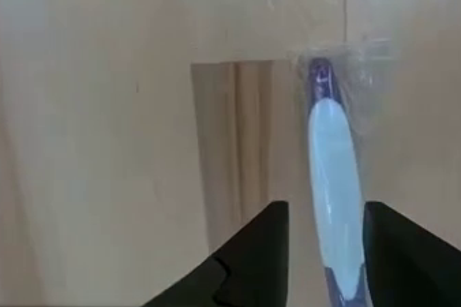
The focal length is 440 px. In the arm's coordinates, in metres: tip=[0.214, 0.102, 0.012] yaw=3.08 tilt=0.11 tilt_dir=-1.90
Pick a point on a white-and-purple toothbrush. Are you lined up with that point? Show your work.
White-and-purple toothbrush: pixel (323, 130)
Going straight down, the gripper lands at: (320, 192)
Gap right in the picture ≈ 0.001 m
Gap up in the picture ≈ 0.018 m
Picture right, in the arm's axes = (cos(yaw), sin(yaw)) = (cos(3.08), sin(3.08)) = (-0.998, 0.062)
Picture up, in the arm's axes = (-sin(yaw), cos(yaw)) = (-0.062, -0.998)
Move = gap right * picture right + gap up * picture up = 0.001 * (-0.998, 0.062) + 0.018 * (-0.062, -0.998) = (-0.002, -0.018) m
Goal = tip + move = (0.214, 0.102) + (-0.002, -0.018) = (0.212, 0.084) m
Distance to move = sqrt((-0.002)^2 + (-0.018)^2) = 0.018 m
Lined up (within 0.02 m)? 0.018 < 0.02, so yes
